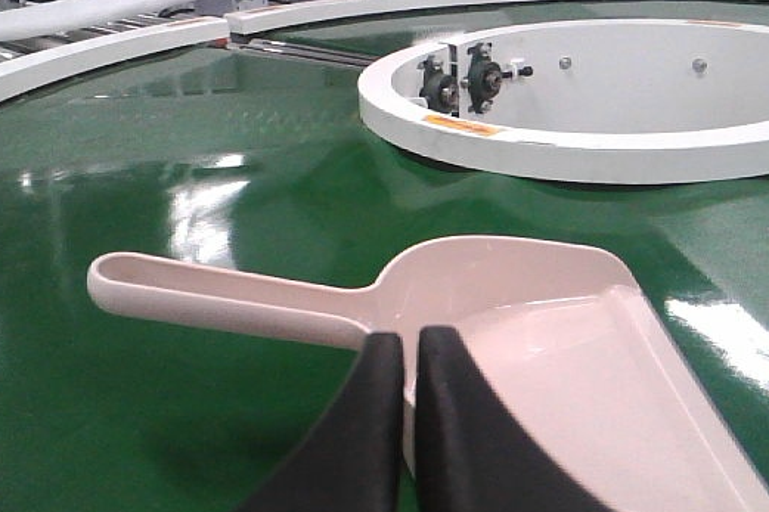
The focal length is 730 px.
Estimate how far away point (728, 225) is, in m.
0.538
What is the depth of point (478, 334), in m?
0.416
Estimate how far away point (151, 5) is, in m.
1.710
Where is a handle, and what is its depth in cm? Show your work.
Position in the image: (135, 285)
Opposite edges: (87, 278), (371, 321)
Apparent size = √((371 - 87)² + (321 - 278)²) = 287 px
Real size ≈ 12.5 cm
Distance from the camera = focal length × real size / apparent size = 730 × 12.5 / 287 = 31.8 cm
